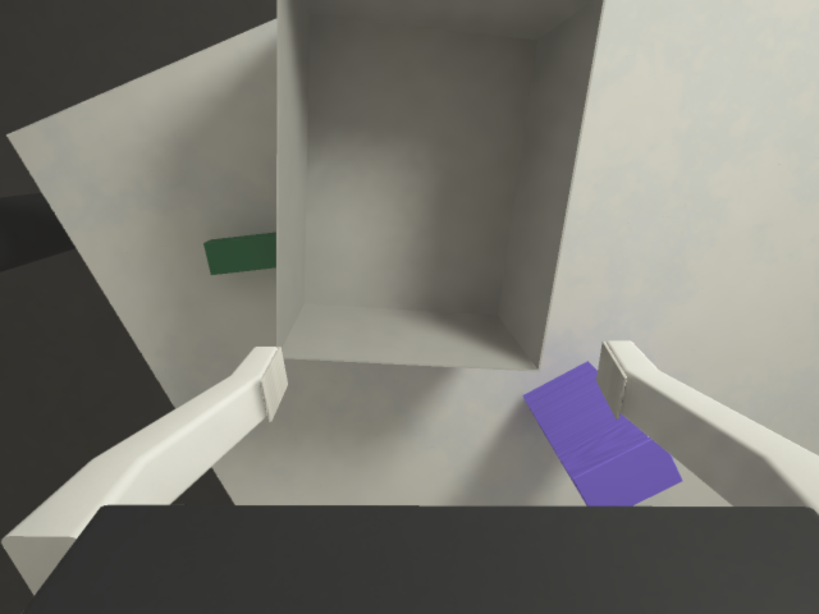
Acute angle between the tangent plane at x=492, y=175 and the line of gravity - 90°
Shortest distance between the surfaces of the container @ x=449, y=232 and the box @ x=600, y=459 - 0.105 m
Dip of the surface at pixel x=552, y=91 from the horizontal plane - 90°
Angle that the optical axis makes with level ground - 72°
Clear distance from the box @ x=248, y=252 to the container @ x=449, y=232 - 0.013 m
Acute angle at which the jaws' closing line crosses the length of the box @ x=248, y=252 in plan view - 4°
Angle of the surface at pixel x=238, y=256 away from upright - 90°
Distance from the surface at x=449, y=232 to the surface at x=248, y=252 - 0.209 m
